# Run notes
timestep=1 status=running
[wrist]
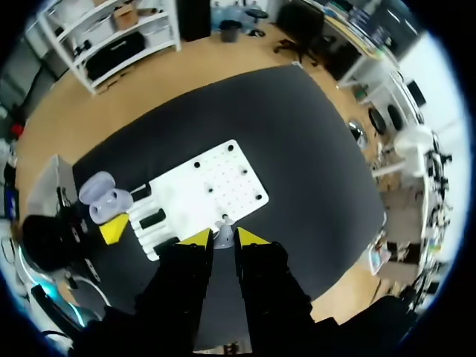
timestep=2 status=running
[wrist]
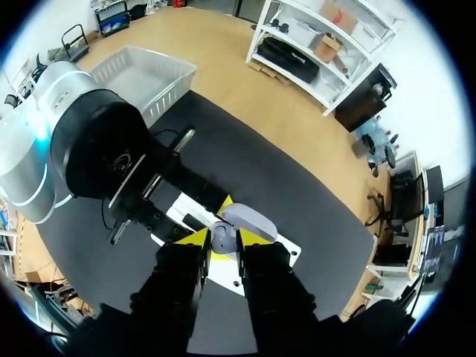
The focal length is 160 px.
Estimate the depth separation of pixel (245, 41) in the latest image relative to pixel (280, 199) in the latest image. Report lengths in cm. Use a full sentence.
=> The depth of pixel (245, 41) in the latest image exceeds that of pixel (280, 199) in the latest image by 141.3 centimetres.
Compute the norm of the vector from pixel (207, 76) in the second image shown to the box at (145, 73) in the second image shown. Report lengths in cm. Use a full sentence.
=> The distance separating pixel (207, 76) in the second image shown and the box at (145, 73) in the second image shown is roughly 120.1 centimetres.
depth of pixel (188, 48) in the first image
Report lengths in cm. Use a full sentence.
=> The estimated depth of pixel (188, 48) in the first image from the camera is 138.5 centimetres.
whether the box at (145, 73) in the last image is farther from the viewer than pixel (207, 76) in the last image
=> no
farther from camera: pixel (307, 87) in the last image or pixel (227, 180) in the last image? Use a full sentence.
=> Between pixel (307, 87) in the last image and pixel (227, 180) in the last image, the more distant from the lens is pixel (307, 87) in the last image.
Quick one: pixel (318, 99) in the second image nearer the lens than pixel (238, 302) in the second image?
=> no
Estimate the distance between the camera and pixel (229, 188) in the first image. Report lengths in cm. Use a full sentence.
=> From where the picture was taken, pixel (229, 188) in the first image is about 32.4 centimetres away.
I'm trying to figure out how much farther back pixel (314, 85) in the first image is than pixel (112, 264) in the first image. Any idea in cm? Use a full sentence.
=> The front-to-back separation from pixel (112, 264) in the first image back to pixel (314, 85) in the first image is 15.5 centimetres.
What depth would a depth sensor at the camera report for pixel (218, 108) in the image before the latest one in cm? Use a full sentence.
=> In camera coordinates, pixel (218, 108) in the image before the latest one has a depth of 37.0 centimetres.
